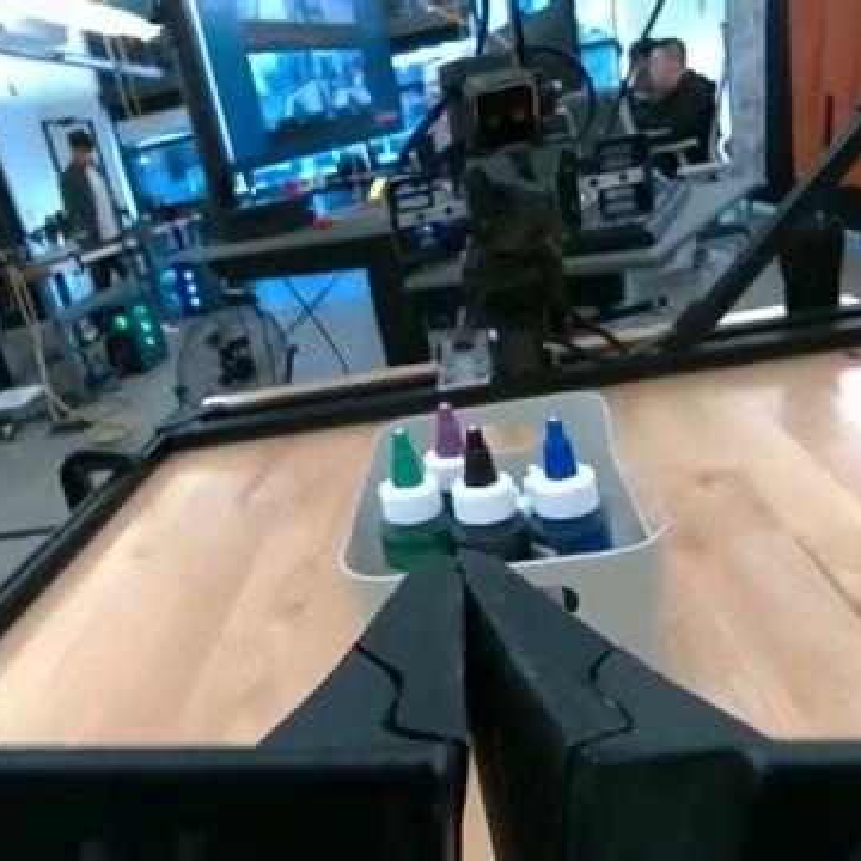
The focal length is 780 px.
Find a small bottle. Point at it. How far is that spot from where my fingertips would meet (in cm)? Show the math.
Where the fingertips would meet: pixel (448, 575), depth ≈ 11.0 cm
Small bottle: pixel (570, 517), depth ≈ 32.9 cm
Ahead = object depth - fingertip depth = 32.9 - 11.0 = 21.9 cm
Right of the fingertips ≈ 7.2 cm
Down from the fingertips ≈ 1.4 cm
Total distance = √(ahead² + right² + down²) = √(21.9² + 7.2² + 1.4²) = 23.1 cm
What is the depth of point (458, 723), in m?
0.062
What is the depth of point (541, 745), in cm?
6.8
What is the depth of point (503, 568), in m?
0.099
